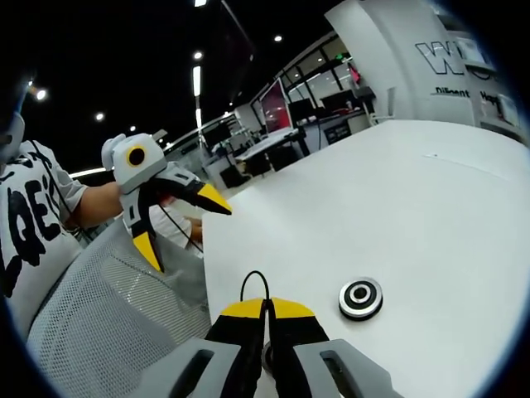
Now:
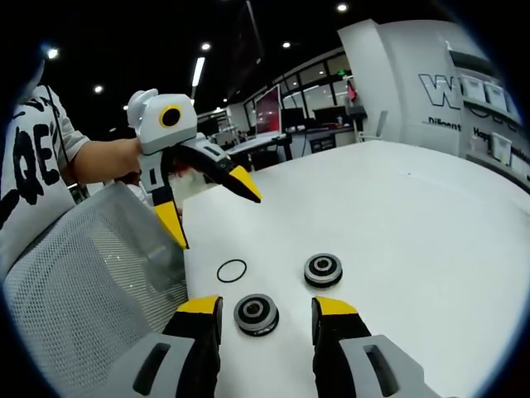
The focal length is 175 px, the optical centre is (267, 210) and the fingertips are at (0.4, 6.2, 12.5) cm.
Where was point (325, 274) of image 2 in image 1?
[363, 307]
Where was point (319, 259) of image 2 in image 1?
[355, 287]
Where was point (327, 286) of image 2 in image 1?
[366, 319]
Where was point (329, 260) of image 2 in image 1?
[367, 287]
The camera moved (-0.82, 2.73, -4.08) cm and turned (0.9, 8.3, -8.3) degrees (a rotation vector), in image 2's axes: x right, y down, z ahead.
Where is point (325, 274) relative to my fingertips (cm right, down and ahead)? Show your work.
Match in image 1: (363, 307)
Lens distortion: too large to triangulate
Depth: about 16.6 cm
Right of the camera: about 6.0 cm
Down from the camera: about 6.7 cm
Offset = (right, down, depth) - fingertips = (6.0, 6.7, 16.6) - (0.4, 6.2, 12.5) = (5.6, 0.5, 4.1) cm
Between the fingers? no
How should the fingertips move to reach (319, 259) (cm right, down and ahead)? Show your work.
Match in image 1: (355, 287)
Lens distortion: too large to triangulate
Depth: about 18.3 cm
Right of the camera: about 5.8 cm
Down from the camera: about 5.5 cm
Offset = (right, down, depth) - fingertips = (5.8, 5.5, 18.3) - (0.4, 6.2, 12.5) = (5.4, -0.7, 5.8) cm
Between the fingers? no
